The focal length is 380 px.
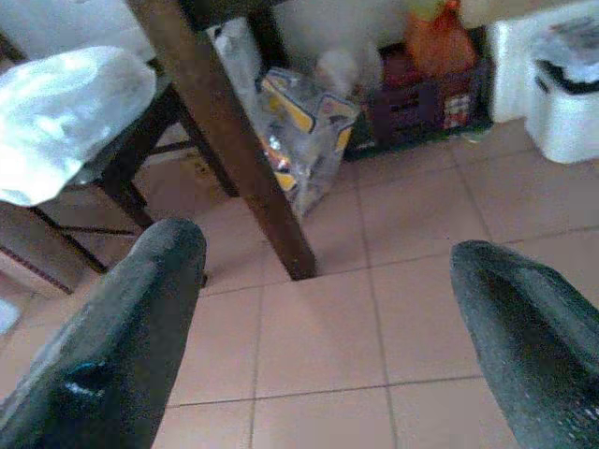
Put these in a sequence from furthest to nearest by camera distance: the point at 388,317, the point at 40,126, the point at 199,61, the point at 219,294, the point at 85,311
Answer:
the point at 219,294 → the point at 388,317 → the point at 40,126 → the point at 199,61 → the point at 85,311

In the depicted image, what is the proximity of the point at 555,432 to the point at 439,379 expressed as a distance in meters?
0.764

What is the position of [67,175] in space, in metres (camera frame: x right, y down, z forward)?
(-0.466, -0.095, 0.748)

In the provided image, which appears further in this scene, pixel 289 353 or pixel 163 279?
pixel 289 353

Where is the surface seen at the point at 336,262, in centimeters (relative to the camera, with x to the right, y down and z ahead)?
(8.5, 10.0, 97.3)

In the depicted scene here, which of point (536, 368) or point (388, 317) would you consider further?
point (388, 317)

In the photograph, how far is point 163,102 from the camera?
0.921m

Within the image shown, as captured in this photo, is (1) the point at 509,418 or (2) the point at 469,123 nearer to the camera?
(1) the point at 509,418

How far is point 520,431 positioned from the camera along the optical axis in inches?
2.84

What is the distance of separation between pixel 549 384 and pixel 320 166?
0.970m

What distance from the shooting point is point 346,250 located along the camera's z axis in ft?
3.236

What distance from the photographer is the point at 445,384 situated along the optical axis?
0.731 meters

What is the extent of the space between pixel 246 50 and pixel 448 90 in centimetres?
56.2

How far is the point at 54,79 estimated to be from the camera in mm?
741

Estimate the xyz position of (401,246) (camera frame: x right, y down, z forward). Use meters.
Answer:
(0.245, 0.057, 0.944)

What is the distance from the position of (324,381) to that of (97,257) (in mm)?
874

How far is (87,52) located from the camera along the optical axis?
80.0 cm

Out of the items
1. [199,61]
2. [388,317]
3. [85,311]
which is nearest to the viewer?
[85,311]

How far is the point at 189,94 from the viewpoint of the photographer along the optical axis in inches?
22.21

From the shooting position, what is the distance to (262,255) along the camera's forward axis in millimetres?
1053

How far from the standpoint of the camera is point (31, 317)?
1.162 m

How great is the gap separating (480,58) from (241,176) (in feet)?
2.481

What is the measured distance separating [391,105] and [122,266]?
43.32 inches
